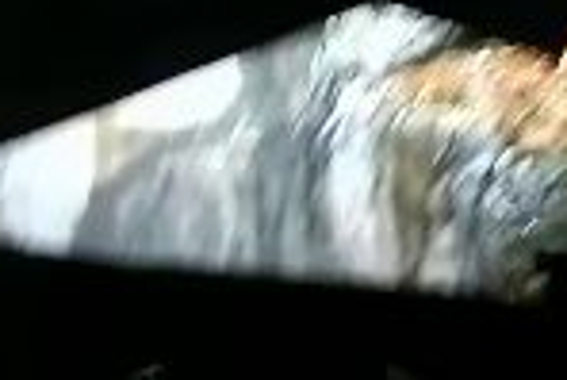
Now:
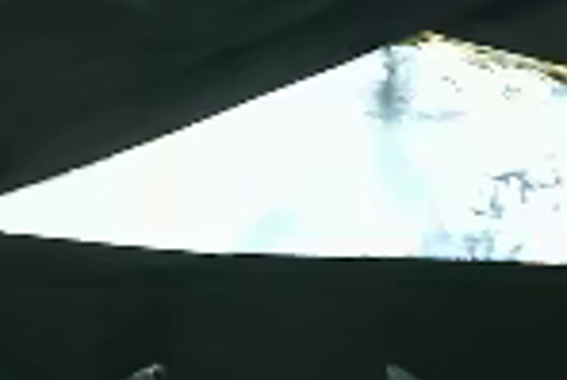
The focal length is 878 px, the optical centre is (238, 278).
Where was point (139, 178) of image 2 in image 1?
[57, 167]
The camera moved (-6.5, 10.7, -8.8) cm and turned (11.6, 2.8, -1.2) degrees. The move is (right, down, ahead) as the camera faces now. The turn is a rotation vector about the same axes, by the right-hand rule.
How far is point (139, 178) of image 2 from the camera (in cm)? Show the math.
Match in image 1: (57, 167)
Lens distortion: small
With the camera's turn undone = (57, 167) rotated by (-11.6, -2.8, 1.2) degrees = (13, 341)
Disparity in y = 341 − 178 = 163 px
Pixels from centre = 341 − 278 = 63 px
Depth = (focal length × move down − pixels from centre × move ahead) ÷ disparity = (878 × 10.7 − 63 × (-8.8)) ÷ 163 = (9394.6 − (-554.4)) ÷ 163 = 9949 ÷ 163 = 61.0 cm
